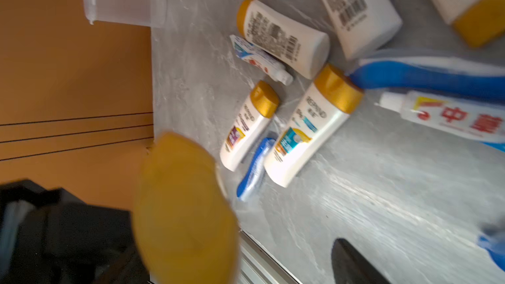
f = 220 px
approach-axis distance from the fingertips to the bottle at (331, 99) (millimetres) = 108
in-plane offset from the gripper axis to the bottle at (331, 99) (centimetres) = right by 7.3 and up by 2.4
